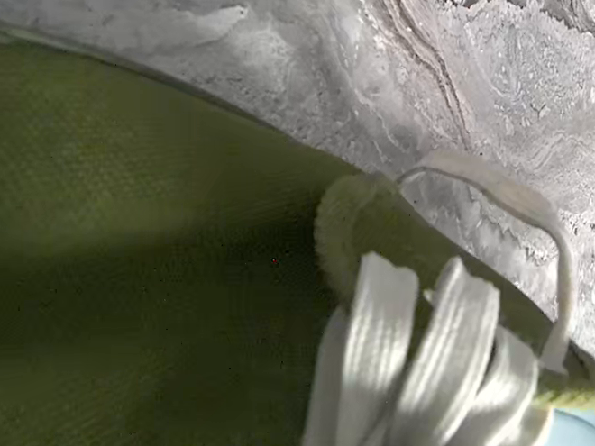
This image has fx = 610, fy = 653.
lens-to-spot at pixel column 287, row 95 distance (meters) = 0.170
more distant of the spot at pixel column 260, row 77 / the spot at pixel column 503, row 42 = spot at pixel column 503, row 42
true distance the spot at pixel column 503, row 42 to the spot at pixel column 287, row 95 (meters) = 0.132
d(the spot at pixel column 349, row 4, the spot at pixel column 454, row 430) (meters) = 0.136
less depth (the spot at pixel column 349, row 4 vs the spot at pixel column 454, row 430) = spot at pixel column 454, row 430
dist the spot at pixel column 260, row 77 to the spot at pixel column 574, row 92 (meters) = 0.235
